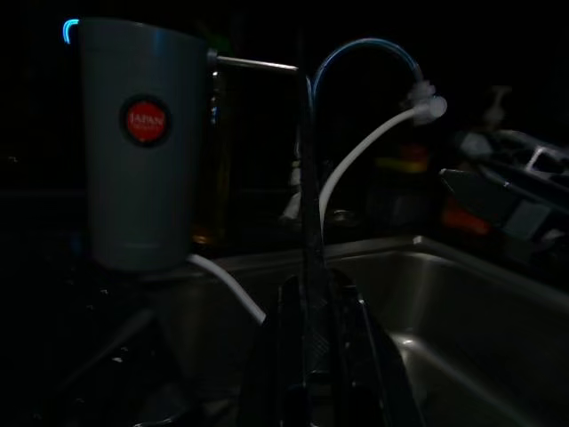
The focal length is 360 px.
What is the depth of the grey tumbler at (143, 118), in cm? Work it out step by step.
Real span ≈ 24.1 cm
Endpoints: (143, 24), (143, 271)
Span in pixels = 271 - 24 = 247 px
Distance = focal length * real span / span in pixels = 360 * 24.1 / 247 = 35.1 cm
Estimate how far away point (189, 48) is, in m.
0.350
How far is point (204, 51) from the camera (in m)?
0.369
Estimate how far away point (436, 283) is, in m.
0.637
